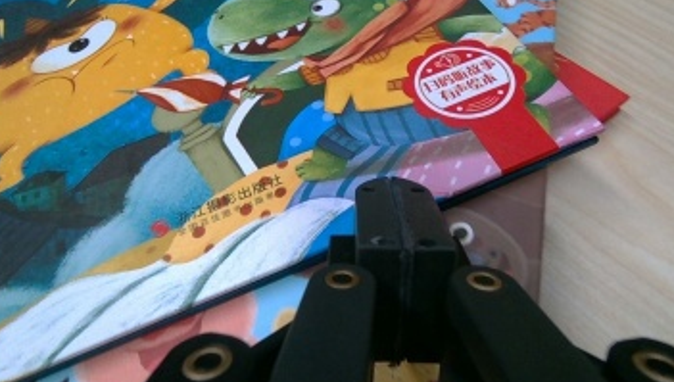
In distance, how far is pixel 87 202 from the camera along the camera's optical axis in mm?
114

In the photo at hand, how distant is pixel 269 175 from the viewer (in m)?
0.108

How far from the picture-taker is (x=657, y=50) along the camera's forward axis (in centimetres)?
16.8

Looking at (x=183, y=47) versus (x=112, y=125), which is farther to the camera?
(x=183, y=47)

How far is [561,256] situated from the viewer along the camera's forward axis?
0.438ft

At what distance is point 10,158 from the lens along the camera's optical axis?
13.5cm

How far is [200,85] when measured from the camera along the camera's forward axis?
0.140 metres

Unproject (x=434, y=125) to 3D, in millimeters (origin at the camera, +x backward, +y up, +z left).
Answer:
(-110, 17, -26)

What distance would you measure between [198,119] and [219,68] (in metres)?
0.026

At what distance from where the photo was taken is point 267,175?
0.355 feet

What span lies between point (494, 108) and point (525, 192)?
25 millimetres

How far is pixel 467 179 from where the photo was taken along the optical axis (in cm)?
10.0

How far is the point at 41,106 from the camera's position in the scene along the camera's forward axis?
151 millimetres

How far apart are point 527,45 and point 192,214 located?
118 millimetres

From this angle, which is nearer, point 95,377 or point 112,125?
point 95,377

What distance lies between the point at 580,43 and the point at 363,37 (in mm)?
104

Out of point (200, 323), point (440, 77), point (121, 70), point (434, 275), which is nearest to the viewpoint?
point (434, 275)

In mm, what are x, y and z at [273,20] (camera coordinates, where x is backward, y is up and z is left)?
(-159, 66, 24)

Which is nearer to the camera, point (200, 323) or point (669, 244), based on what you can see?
point (200, 323)

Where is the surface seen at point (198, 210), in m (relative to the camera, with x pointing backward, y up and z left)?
(-0.105, -0.005, 0.034)

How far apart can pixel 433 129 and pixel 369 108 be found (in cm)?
2.0

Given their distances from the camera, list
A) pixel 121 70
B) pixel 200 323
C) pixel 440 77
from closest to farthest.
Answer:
pixel 200 323, pixel 440 77, pixel 121 70

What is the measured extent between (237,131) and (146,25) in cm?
8.4
